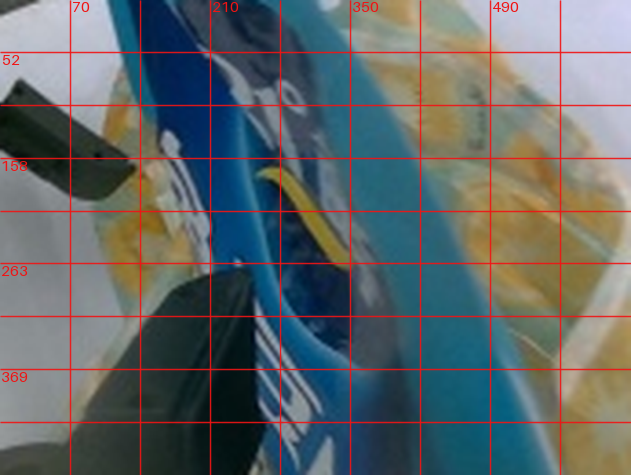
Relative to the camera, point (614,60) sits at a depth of 14.3 inches.
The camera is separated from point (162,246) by 12.7 inches.
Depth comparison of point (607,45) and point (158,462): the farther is point (607,45).
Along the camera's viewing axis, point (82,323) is 13.7 inches out.
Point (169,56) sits 6.3 inches from the camera.
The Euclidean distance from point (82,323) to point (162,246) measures 2.2 inches.
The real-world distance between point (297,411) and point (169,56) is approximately 2.9 inches.
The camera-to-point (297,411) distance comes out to 6.0 inches.
